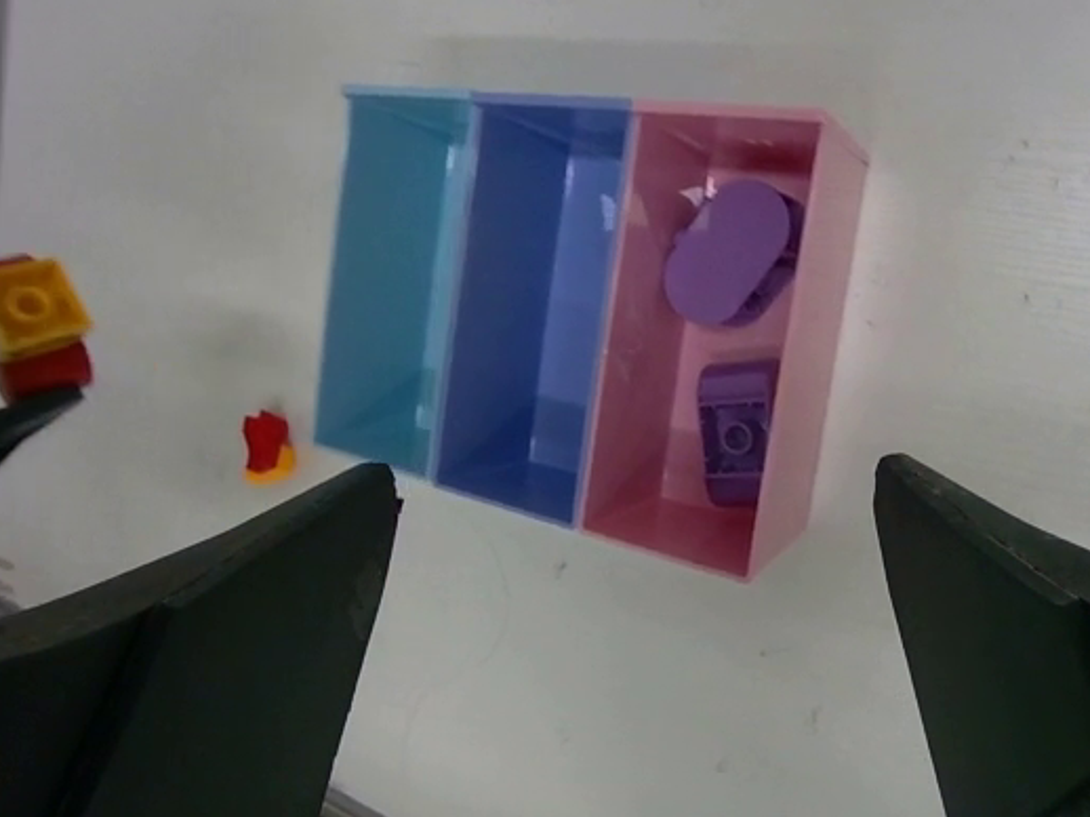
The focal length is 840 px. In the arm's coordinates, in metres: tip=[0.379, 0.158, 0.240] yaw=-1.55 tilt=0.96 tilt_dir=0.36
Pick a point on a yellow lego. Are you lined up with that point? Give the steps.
Yellow lego: pixel (34, 310)
Going straight down, the gripper lands at: (879, 417)
Gap right in the image ≈ -0.294 m
Gap up in the image ≈ 0.048 m
Image right, in the arm's axes = (cos(yaw), sin(yaw)) = (cos(-1.55), sin(-1.55)) = (0.021, -1.000)
Image up, in the arm's axes = (-sin(yaw), cos(yaw)) = (1.000, 0.021)
Move = gap right · image right + gap up · image up = -0.294 · (0.021, -1.000) + 0.048 · (1.000, 0.021) = (0.042, 0.295) m
New position = tip + move = (0.379, 0.158) + (0.042, 0.295) = (0.421, 0.453) m
Distance to move = √(0.042² + 0.295²) = 0.298 m
Lined up (within 0.02 m)? 0.298 ≥ 0.02, so no
